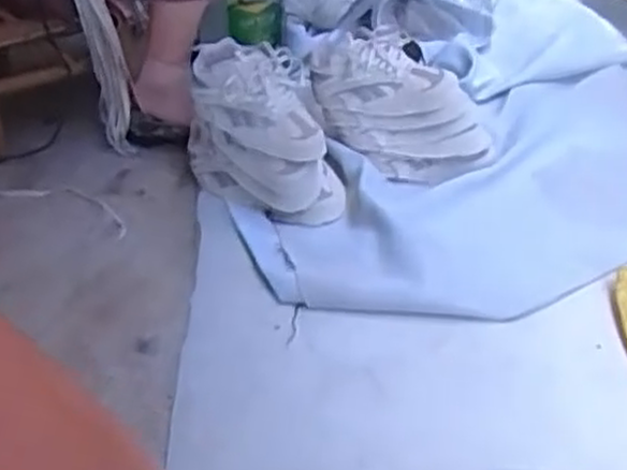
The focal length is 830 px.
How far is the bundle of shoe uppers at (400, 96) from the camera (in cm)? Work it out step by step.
Opposite edges: (319, 40), (478, 167)
True size ≈ 31.8 cm
Size in the image = √((478 - 319)² + (167 - 40)²) = 203 px
Distance = focal length × true size / size in the image = 830 × 31.8 / 203 = 130.0 cm
